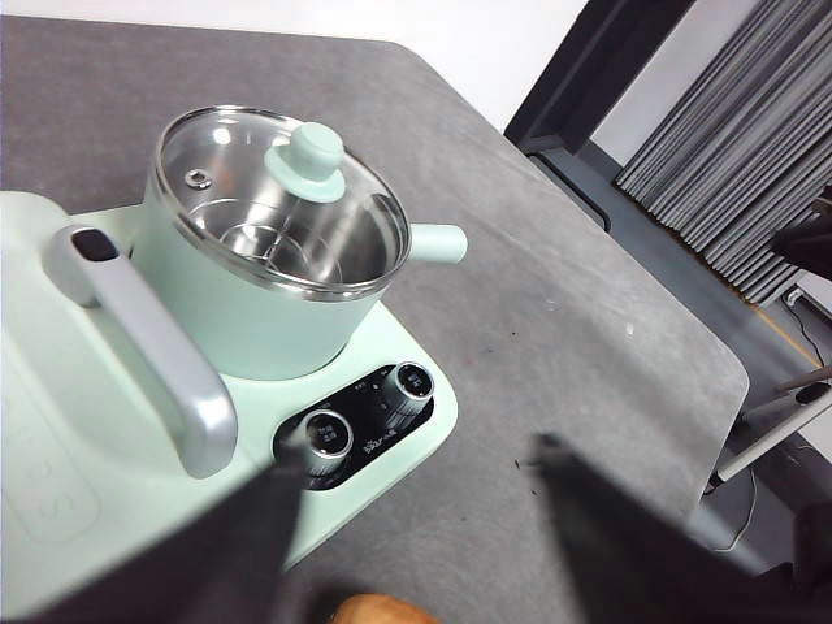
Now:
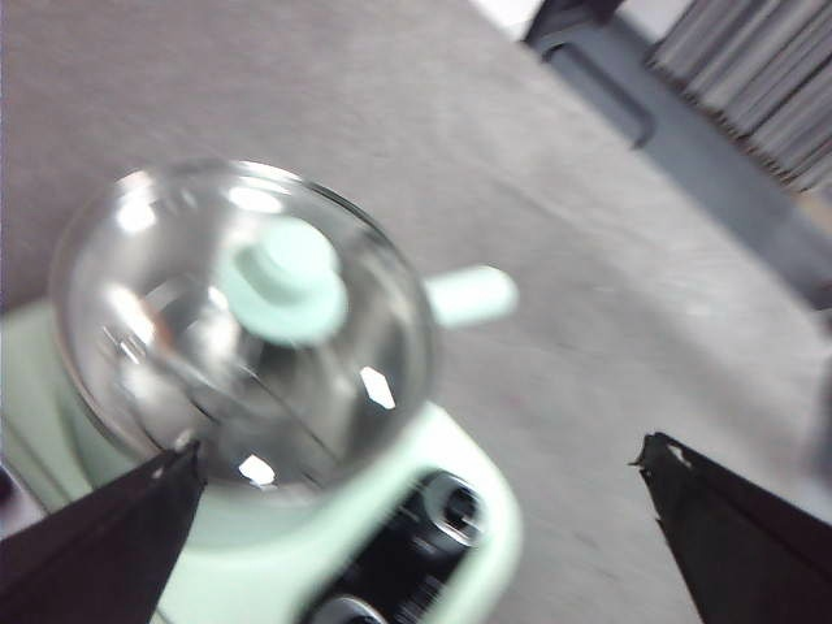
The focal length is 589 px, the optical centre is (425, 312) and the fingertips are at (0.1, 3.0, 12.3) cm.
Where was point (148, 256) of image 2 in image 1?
[215, 158]
